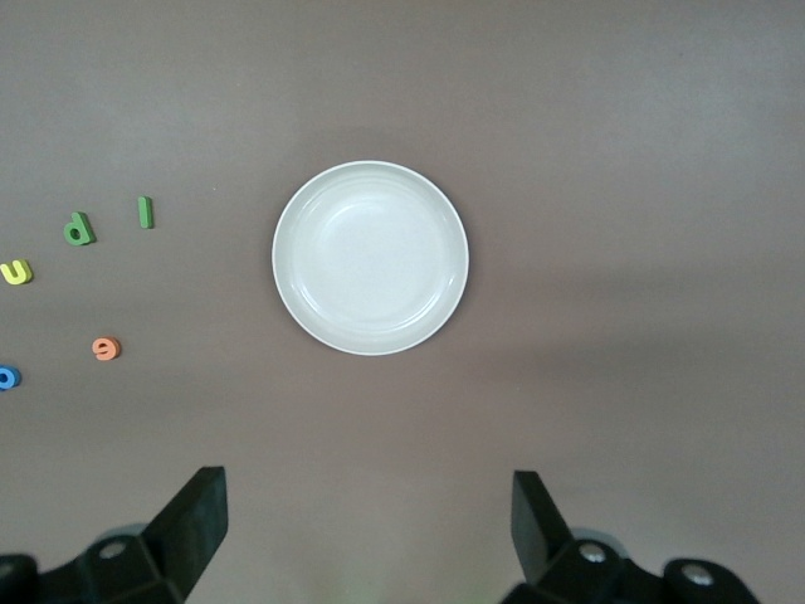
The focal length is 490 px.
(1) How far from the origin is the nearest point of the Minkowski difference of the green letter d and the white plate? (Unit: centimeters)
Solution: About 19.3 centimeters
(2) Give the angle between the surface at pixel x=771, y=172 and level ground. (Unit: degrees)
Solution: About 0°
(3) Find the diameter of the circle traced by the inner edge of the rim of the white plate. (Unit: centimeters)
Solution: About 18.9 centimeters
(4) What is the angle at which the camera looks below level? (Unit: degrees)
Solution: About 76°
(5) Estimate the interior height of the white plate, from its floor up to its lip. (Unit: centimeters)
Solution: About 1.8 centimeters
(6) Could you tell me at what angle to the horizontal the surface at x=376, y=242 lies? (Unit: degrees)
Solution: About 1°
